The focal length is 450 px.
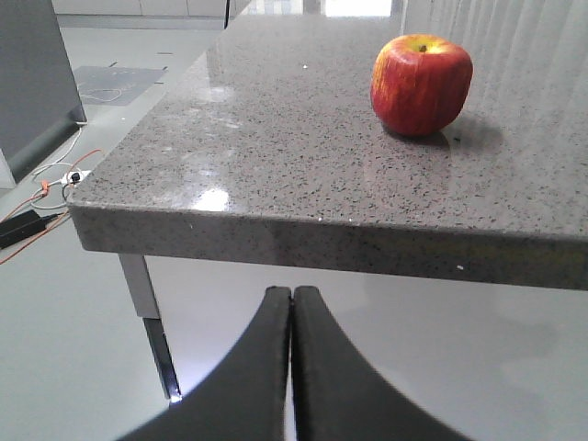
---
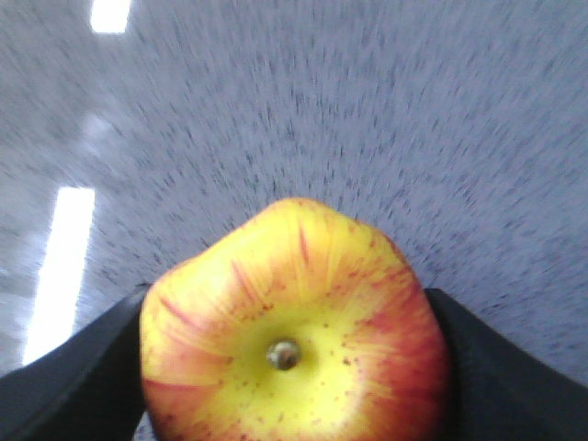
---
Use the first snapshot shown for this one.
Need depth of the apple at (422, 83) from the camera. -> about 0.307 meters
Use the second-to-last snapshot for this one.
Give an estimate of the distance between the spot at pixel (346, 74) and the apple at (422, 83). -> about 0.169 meters
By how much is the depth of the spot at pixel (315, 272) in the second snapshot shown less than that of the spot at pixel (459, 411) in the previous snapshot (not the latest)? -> 0.263 meters
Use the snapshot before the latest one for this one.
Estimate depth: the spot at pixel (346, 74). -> about 0.465 meters
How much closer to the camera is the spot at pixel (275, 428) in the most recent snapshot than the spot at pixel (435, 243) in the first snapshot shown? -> 0.178 meters
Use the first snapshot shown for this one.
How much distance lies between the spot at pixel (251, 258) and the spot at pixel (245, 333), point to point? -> about 0.191 meters
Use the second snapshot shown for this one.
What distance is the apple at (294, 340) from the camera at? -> about 0.089 meters
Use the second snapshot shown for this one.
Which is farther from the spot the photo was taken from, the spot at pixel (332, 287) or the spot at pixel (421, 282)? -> the spot at pixel (421, 282)
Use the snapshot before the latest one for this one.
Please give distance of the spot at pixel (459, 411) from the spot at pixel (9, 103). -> about 2.058 meters
